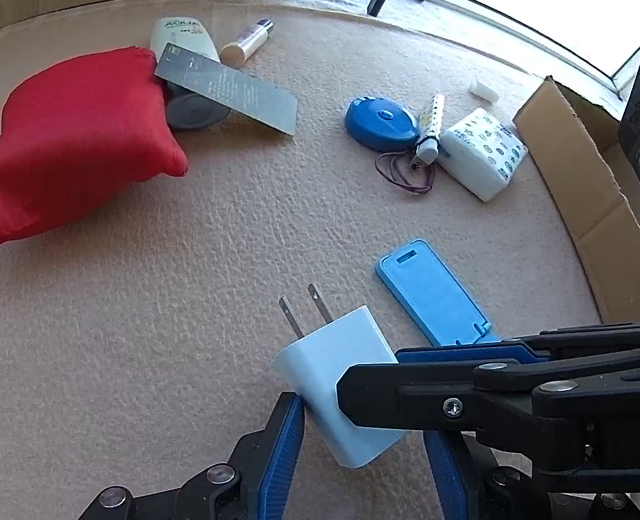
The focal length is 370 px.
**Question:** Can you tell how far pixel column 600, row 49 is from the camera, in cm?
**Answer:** 64.9 cm.

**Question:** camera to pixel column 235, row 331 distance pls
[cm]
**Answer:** 15.4 cm.

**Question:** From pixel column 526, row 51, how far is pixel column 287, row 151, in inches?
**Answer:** 24.1 in.

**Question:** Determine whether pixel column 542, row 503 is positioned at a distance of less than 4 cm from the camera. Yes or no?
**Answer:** No.

